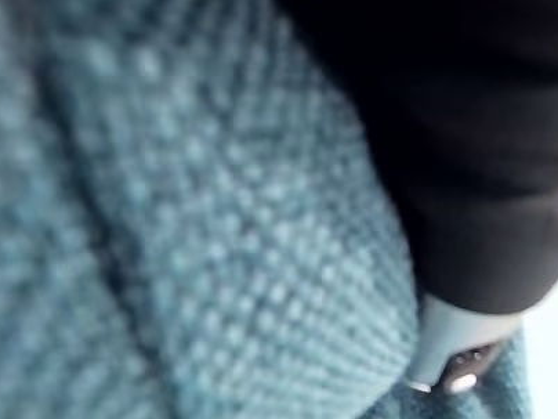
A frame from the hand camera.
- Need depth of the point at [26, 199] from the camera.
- About 53 mm from the camera.
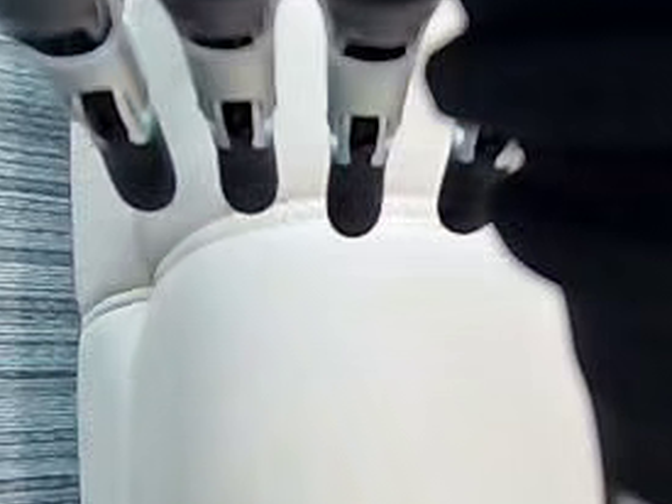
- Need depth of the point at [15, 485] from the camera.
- About 535 mm from the camera.
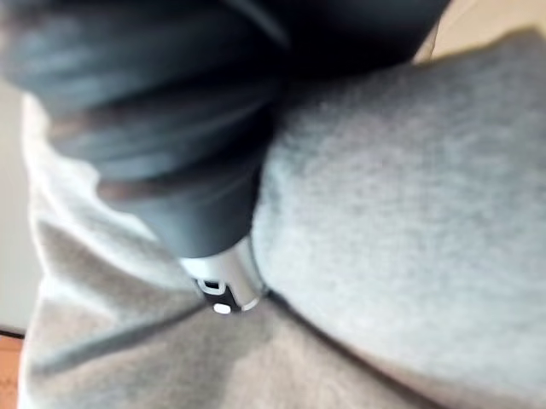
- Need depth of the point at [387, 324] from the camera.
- About 65 mm from the camera.
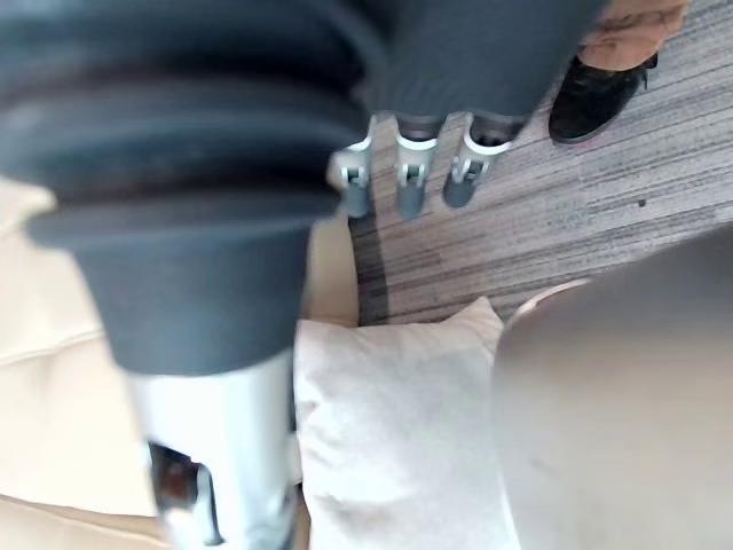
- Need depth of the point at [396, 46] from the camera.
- About 65 mm from the camera.
